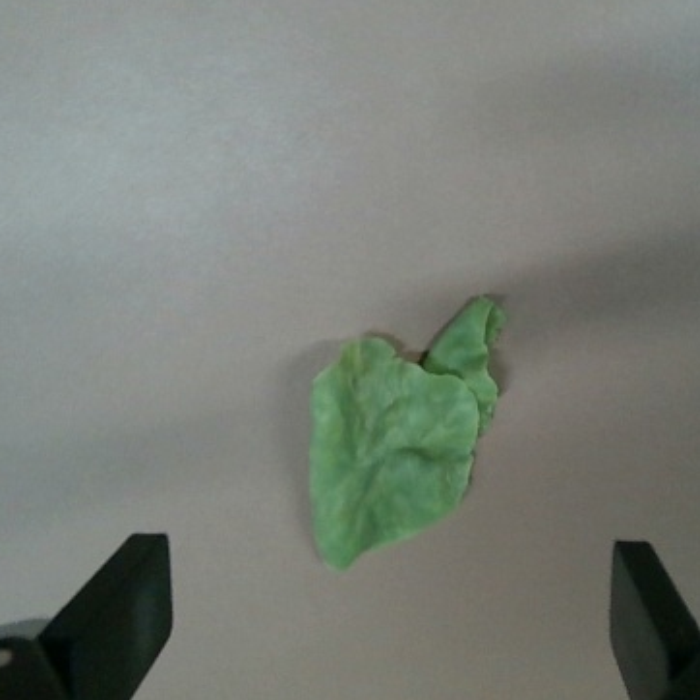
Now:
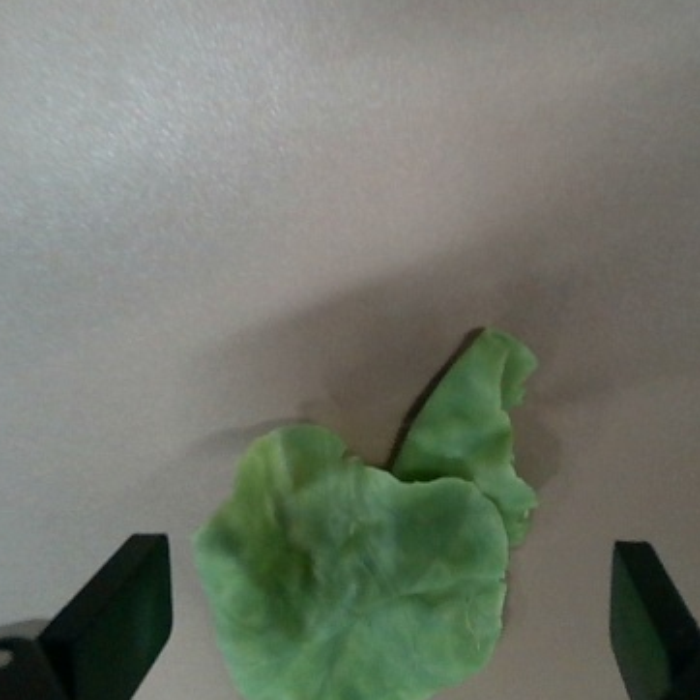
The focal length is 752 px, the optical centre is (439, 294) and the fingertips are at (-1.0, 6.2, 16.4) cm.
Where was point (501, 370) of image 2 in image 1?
[486, 319]
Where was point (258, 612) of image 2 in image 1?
[338, 433]
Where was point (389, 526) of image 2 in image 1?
[414, 399]
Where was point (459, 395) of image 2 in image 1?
[461, 330]
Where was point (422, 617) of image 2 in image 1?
[422, 467]
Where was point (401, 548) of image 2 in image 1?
[419, 413]
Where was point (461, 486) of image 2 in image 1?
[456, 382]
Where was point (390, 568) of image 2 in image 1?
[412, 424]
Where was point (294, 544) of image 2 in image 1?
[359, 404]
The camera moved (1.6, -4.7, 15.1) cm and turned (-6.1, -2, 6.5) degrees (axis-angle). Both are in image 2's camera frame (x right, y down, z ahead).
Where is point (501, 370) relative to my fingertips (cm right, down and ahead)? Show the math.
Same point in image 1: (486, 319)
Lens distortion: small
With the camera's turn undone = (486, 319) rotated by (6.1, 2, -6.5) degrees = (511, 232)
Parallax in y = 232 - 370 = -138 px
Pixels from centre = 232 - 294 = -62 px
Depth = (focal length * move down - pixels from centre * move ahead) / parallax = (752 * (-4.7) - (-62) * 15.1) / (-138) = (-3534.4 - (-936.2)) / (-138) = -2598.2 / (-138) = 18.8 cm
Right of the camera = (x - centre x) * depth / focal length = (501 - 439) * 18.8 / 752 = 1.6 cm
Down from the camera = (y - centre y) * depth / focal length = (370 - 294) * 18.8 / 752 = 1.9 cm
From the fingertips = (right, down, depth) - fingertips = (1.6, 1.9, 18.8) - (-1.0, 6.2, 16.4) = (2.6, -4.3, 2.4) cm
Is that point where the fingertips would close? no
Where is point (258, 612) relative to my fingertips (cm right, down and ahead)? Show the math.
Same point in image 1: (338, 433)
Lens distortion: small
With the camera's turn undone = (338, 433) rotated by (6.1, 2, -6.5) degrees = (377, 360)
Parallax in y = 360 - 612 = -252 px
Pixels from centre = 360 - 294 = 66 px
Depth = (focal length * move down - pixels from centre * move ahead) / parallax = (752 * (-4.7) - 66 * 15.1) / (-252) = (-3534.4 - 996.6) / (-252) = -4531 / (-252) = 18.0 cm
Right of the camera = (x - centre x) * depth / focal length = (258 - 439) * 18.0 / 752 = -4.3 cm
Down from the camera = (y - centre y) * depth / focal length = (612 - 294) * 18.0 / 752 = 7.6 cm
From the fingertips = (right, down, depth) - fingertips = (-4.3, 7.6, 18.0) - (-1.0, 6.2, 16.4) = (-3.3, 1.4, 1.6) cm
Is that point where the fingertips would close? maybe
